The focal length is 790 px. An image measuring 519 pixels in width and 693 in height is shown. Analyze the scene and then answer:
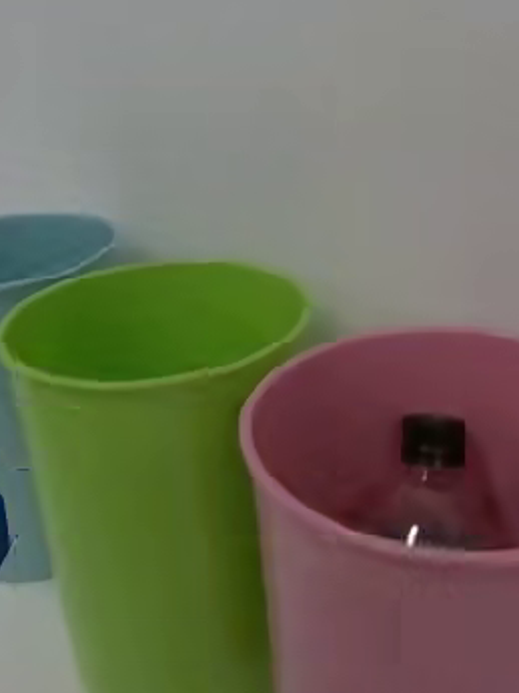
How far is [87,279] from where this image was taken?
1.577 ft

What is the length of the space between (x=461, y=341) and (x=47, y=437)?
0.671ft

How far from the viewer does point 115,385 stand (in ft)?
1.164

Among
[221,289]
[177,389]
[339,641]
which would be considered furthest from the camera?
[221,289]

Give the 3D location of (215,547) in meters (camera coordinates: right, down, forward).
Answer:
(-0.021, 0.099, 0.402)

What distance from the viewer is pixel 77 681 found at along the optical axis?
491 mm

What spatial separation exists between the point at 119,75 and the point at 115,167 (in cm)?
7.0

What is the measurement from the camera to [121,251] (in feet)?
2.013

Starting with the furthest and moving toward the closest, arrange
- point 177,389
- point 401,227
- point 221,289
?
point 221,289, point 401,227, point 177,389

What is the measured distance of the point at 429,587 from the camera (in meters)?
0.247

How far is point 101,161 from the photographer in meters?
0.594

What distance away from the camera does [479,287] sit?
40.1 cm

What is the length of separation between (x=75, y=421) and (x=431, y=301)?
19.6 centimetres

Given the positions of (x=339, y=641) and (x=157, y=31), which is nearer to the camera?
(x=339, y=641)

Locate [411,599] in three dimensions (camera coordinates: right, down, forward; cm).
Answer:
(4.8, 8.0, 25.3)

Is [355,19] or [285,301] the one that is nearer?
[355,19]

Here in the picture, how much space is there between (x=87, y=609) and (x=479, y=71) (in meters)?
0.343

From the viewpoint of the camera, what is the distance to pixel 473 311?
16.10 inches

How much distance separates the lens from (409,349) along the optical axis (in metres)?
0.379

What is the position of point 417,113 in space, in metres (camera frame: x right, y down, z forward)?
(0.080, -0.119, 0.389)

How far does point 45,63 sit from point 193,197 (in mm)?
181

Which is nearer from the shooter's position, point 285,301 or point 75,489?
point 75,489

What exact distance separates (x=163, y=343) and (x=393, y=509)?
0.629ft
